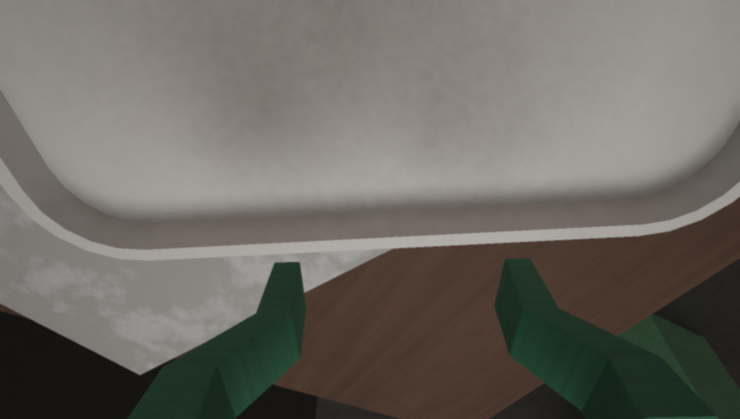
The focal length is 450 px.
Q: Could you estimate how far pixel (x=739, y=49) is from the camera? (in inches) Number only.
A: 5.7
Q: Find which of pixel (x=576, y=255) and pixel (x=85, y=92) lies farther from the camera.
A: pixel (x=576, y=255)
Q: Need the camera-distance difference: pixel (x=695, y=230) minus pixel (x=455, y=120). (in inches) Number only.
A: 1.7
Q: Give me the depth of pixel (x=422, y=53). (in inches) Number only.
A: 5.6
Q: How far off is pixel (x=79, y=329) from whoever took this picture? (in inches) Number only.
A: 9.3
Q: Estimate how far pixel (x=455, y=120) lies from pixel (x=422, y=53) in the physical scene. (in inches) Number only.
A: 1.1
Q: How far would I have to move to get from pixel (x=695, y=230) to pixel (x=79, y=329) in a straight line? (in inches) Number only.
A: 11.9
